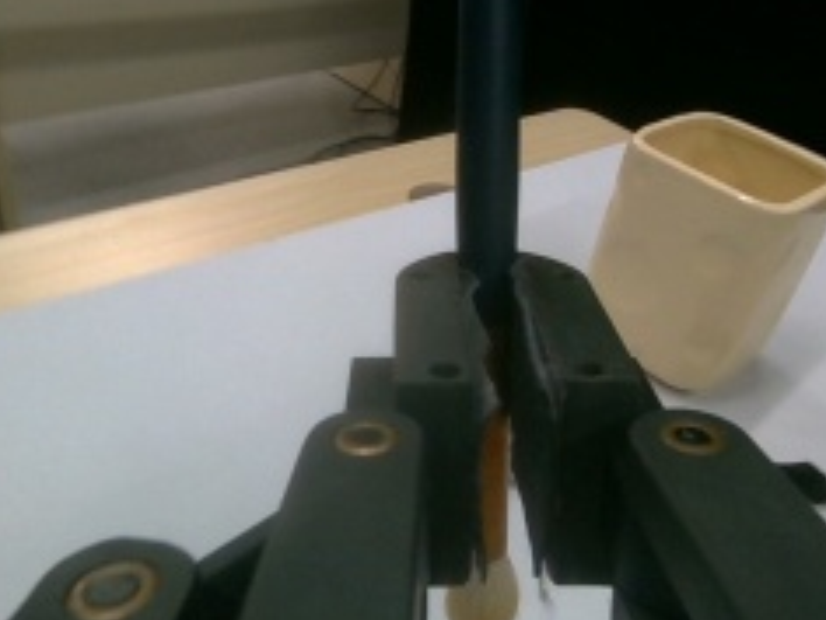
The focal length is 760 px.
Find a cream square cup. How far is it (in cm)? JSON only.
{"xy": [726, 201], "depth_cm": 31.3}
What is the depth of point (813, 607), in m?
0.050
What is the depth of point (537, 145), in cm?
63.2
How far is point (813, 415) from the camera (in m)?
0.373
